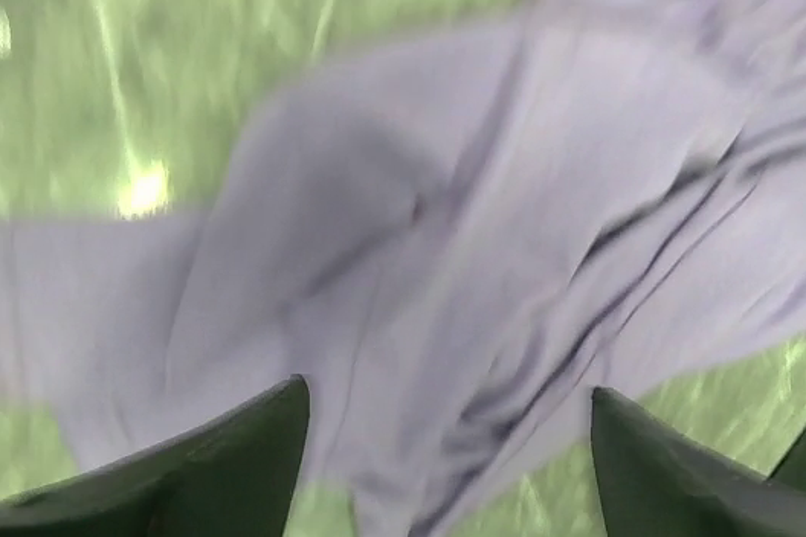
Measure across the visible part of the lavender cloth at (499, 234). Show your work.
Real size ≈ 20.3 cm
Edge pixels: (409, 39), (585, 421)
Size in pixels = √((585 − 409)² + (421 − 39)²) = 421 px
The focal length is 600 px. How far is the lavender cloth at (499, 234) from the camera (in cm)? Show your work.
Depth = focal length × real size ÷ size in pixels = 600 × 20.3 ÷ 421 = 28.9 cm
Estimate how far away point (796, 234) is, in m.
0.30
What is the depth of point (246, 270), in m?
0.24
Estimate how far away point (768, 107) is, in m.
0.32
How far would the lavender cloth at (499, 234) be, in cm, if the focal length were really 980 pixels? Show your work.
Depth = focal length × real size ÷ size in pixels = 980 × 20.3 ÷ 421 = 47.3 cm
